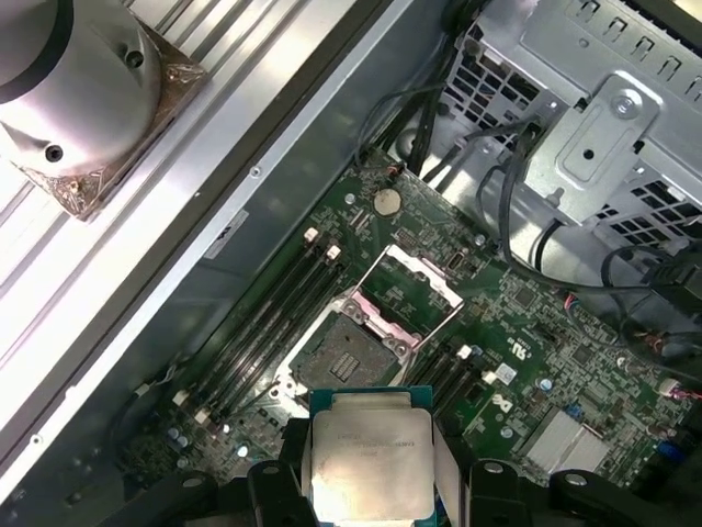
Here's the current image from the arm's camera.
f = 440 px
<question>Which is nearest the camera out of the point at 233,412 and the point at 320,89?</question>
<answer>point at 320,89</answer>
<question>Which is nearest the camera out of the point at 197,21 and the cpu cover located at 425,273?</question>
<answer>cpu cover located at 425,273</answer>
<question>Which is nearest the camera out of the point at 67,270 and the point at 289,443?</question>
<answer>point at 289,443</answer>
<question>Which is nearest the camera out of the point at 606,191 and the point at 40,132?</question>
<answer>point at 606,191</answer>
